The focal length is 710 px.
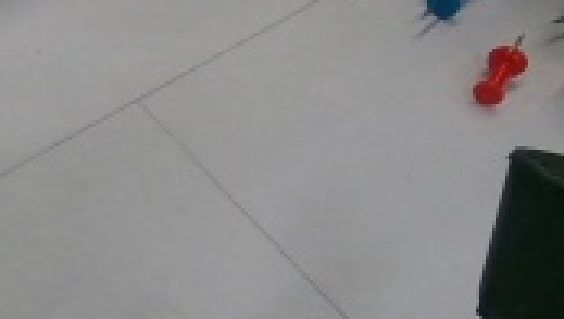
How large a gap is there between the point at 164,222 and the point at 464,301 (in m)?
0.064

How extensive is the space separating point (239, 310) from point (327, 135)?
0.052 meters

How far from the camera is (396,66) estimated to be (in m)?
0.192

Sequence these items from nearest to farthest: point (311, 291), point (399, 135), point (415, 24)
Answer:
1. point (311, 291)
2. point (399, 135)
3. point (415, 24)

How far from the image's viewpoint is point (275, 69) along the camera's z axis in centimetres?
18.5

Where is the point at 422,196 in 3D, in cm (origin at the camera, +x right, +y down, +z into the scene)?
(3.0, 0.9, 16.7)

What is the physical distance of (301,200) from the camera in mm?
161

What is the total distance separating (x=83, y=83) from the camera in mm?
172

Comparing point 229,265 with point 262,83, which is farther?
point 262,83

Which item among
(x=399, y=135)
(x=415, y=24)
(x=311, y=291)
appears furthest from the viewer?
(x=415, y=24)

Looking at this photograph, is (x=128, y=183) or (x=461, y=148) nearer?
(x=128, y=183)

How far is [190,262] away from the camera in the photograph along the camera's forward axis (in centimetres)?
14.7

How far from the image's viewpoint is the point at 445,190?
17.0 cm

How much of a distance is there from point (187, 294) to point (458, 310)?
5.5 cm

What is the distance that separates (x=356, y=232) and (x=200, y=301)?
0.125 feet

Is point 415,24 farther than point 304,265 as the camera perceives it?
Yes

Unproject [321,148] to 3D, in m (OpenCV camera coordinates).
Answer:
(0.008, -0.002, 0.171)

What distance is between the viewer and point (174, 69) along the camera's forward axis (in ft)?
0.588

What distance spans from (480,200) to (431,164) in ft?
0.044

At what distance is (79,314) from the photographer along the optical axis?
135 mm

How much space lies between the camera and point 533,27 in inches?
8.24

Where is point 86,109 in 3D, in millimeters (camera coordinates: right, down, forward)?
(-47, -12, 167)
